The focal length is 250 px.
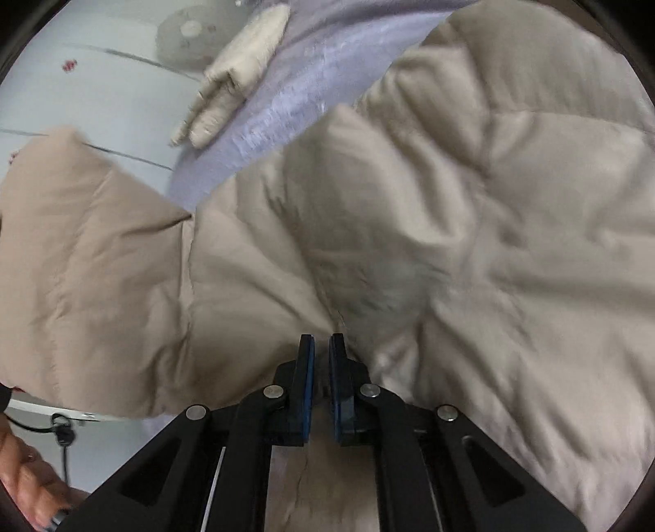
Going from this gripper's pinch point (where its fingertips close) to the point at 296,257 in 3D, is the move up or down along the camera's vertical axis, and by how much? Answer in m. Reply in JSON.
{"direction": "up", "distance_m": 0.048}

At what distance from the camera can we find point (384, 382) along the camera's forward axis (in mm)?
91

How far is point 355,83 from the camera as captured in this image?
0.164 m

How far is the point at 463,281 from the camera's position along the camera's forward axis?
0.271 ft

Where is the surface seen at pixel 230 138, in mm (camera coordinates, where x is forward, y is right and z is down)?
(347, -148, -229)

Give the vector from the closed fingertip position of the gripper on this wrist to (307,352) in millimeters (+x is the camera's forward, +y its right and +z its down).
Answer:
(-34, -7, -8)

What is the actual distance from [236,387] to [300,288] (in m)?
0.067

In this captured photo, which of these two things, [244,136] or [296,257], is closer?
[296,257]

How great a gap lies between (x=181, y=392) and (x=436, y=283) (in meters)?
0.186

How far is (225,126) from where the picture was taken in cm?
37.3

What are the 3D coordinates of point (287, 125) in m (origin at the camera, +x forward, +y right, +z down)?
(0.226, -0.035, -0.159)

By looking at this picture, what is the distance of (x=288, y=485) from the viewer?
3.71 inches

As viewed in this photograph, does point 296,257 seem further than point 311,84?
No

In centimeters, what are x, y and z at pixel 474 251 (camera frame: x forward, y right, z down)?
(8.2, 5.7, -1.1)

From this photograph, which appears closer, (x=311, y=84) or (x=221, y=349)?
(x=221, y=349)

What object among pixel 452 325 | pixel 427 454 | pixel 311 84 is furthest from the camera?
pixel 311 84

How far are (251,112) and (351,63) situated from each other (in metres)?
0.201

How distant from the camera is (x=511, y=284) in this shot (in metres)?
0.070

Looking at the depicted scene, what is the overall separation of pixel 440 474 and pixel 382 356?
5.3 centimetres

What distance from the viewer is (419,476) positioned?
41mm

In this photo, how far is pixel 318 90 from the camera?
201 mm

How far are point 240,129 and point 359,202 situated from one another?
0.340 meters

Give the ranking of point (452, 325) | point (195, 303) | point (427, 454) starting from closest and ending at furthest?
1. point (427, 454)
2. point (452, 325)
3. point (195, 303)

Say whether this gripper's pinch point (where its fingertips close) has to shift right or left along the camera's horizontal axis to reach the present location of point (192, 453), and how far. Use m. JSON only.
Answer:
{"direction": "left", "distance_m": 0.035}

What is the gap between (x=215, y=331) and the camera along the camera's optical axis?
141 millimetres

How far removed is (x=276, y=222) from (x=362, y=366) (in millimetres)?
88

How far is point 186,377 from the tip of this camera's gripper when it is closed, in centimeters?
11.1
